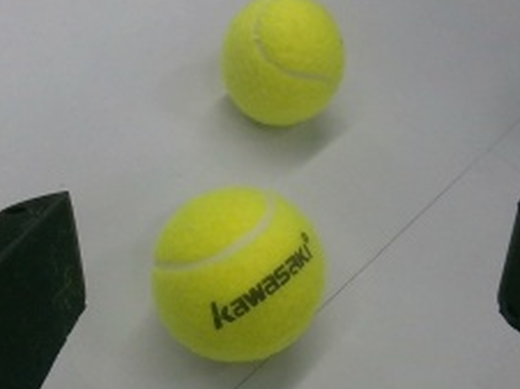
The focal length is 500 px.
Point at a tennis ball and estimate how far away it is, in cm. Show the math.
Location: (238, 272)
Edges: (239, 187), (239, 360)
Size in pixels = 360 − 187 = 173 px
Real size ≈ 6.2 cm
Distance = focal length × real size ÷ size in pixels = 500 × 6.2 ÷ 173 = 17.9 cm
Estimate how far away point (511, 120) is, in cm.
32.3
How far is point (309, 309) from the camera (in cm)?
17.8
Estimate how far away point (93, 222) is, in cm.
23.7
